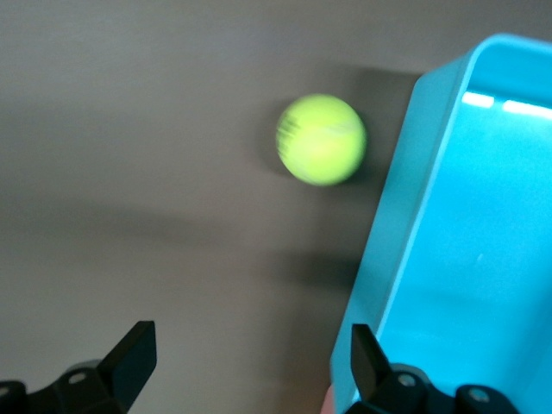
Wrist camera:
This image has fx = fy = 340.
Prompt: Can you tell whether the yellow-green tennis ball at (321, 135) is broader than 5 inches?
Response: No.

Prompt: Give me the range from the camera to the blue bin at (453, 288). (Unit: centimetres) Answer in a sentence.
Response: The blue bin at (453, 288) is at a depth of 32.7 centimetres.

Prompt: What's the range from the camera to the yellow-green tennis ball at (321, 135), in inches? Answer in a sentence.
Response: Along the camera's viewing axis, the yellow-green tennis ball at (321, 135) is 8.8 inches out.

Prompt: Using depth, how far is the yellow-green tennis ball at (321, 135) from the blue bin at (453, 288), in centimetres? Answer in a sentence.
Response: The distance separating the yellow-green tennis ball at (321, 135) and the blue bin at (453, 288) is roughly 21.8 centimetres.

